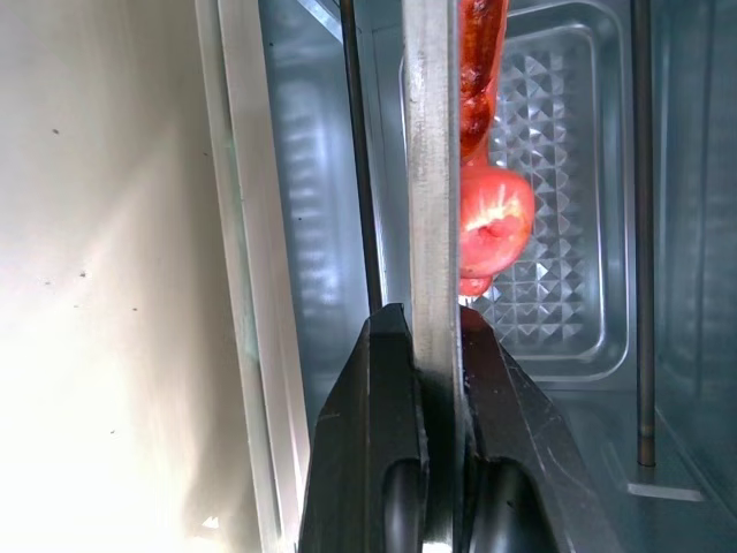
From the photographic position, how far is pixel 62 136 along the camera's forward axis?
143 millimetres

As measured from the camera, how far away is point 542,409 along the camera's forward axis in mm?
64

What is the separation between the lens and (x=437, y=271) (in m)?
0.064

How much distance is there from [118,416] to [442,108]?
0.491 feet

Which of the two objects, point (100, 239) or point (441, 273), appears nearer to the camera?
point (441, 273)

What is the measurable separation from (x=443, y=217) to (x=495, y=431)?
29mm

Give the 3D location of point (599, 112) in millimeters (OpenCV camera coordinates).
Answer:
(136, -94, 259)

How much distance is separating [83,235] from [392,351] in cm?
12.3

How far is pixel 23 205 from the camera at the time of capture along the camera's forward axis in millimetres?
131

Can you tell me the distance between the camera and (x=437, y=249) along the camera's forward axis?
0.209 ft

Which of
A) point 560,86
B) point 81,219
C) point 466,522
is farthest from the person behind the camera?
point 560,86

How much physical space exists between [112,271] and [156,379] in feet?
0.141

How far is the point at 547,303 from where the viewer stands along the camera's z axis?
0.907 feet

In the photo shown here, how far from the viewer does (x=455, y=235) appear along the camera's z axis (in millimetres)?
63

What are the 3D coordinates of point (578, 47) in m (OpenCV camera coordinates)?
(0.122, -0.129, 0.255)

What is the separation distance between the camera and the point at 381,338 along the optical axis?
0.250ft

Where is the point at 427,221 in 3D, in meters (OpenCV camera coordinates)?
(0.009, -0.008, 0.063)

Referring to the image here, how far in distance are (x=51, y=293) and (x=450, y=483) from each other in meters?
0.130

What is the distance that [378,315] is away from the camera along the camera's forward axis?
0.276ft

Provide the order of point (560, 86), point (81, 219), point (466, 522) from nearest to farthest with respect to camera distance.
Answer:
point (466, 522)
point (81, 219)
point (560, 86)

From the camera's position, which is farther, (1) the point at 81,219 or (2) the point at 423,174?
(1) the point at 81,219

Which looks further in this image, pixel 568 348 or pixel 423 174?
pixel 568 348
